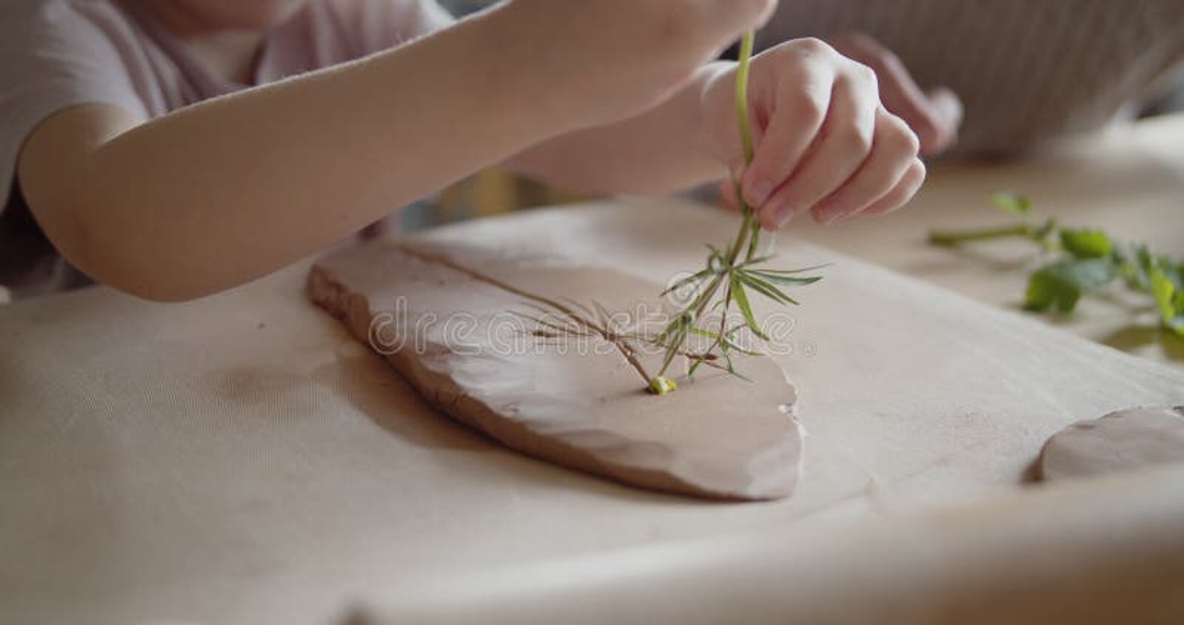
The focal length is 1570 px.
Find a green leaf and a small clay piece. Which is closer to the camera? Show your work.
Green leaf: pixel (1067, 283), depth ~ 71.5 cm
Small clay piece: pixel (566, 366), depth ~ 61.1 cm
Comparison: 61.1 < 71.5
Closer: small clay piece
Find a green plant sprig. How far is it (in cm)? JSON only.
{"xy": [728, 274], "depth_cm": 60.4}
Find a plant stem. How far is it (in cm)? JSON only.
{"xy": [746, 209], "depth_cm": 60.0}
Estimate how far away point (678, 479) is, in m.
0.53
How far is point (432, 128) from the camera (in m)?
0.61
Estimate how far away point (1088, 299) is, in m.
0.73
